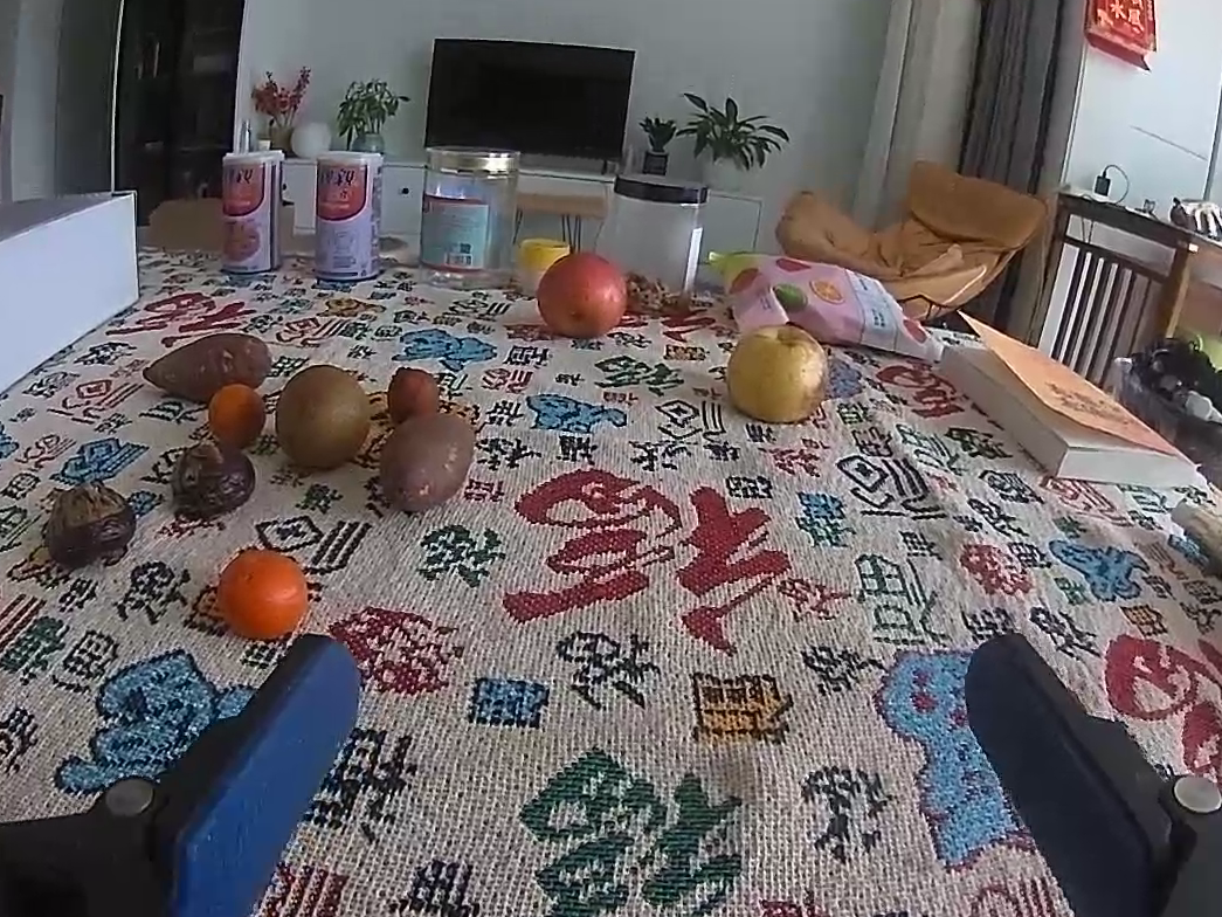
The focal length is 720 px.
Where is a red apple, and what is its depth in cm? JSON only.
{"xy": [580, 294], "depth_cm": 52.2}
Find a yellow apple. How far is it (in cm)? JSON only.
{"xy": [775, 372], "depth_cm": 43.1}
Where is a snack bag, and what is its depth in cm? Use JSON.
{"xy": [833, 305], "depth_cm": 60.3}
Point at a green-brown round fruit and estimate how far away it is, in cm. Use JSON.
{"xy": [323, 416], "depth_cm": 30.7}
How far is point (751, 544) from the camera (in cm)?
31.9
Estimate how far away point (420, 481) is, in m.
0.282
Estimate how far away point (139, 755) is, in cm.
15.8
